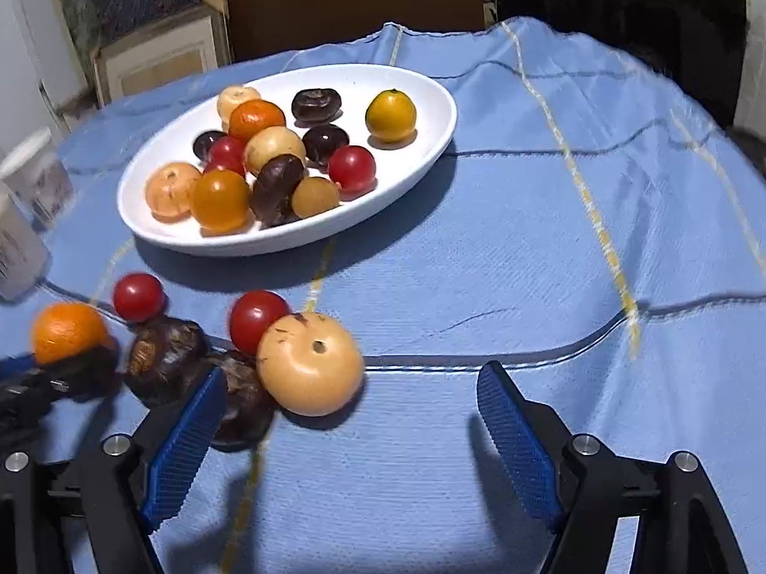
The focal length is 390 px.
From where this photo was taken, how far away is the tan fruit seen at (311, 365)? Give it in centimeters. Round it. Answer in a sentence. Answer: Seen from the camera, the tan fruit seen at (311, 365) lies at a depth of 14 centimeters.
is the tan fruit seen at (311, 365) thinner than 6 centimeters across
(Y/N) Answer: Y
